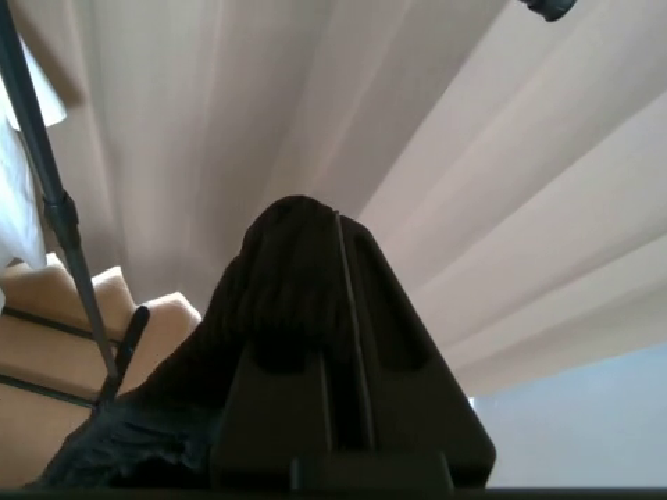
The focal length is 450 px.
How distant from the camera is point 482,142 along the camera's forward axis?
57.3cm

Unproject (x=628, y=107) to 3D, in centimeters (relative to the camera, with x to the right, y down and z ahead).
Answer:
(31.0, -15.1, 50.9)

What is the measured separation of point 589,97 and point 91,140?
73.4 cm

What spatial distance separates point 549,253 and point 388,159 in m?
0.323

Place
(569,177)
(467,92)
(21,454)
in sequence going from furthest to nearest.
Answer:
(21,454), (569,177), (467,92)

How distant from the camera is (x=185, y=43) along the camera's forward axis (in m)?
0.549

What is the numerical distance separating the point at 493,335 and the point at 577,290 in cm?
25.3

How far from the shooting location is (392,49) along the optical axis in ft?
1.650

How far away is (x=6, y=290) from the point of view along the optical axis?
1.151 meters

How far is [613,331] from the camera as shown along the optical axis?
90.0 cm

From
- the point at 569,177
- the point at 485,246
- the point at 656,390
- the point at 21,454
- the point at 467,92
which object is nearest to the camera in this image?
the point at 467,92

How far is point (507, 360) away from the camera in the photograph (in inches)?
44.37

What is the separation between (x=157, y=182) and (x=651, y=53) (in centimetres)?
69.4

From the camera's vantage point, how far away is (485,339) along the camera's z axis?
1.069m

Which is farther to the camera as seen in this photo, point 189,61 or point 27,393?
point 27,393

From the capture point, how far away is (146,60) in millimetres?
552

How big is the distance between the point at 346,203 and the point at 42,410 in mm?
938

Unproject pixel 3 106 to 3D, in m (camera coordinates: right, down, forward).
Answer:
(-0.454, -0.199, 0.583)

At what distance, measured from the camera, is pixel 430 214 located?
2.343ft

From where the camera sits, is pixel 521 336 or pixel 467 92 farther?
pixel 521 336

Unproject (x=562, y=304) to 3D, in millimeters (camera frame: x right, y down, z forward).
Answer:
(418, 101, 878)

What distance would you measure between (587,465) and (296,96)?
912mm

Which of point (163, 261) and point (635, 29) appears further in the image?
point (163, 261)
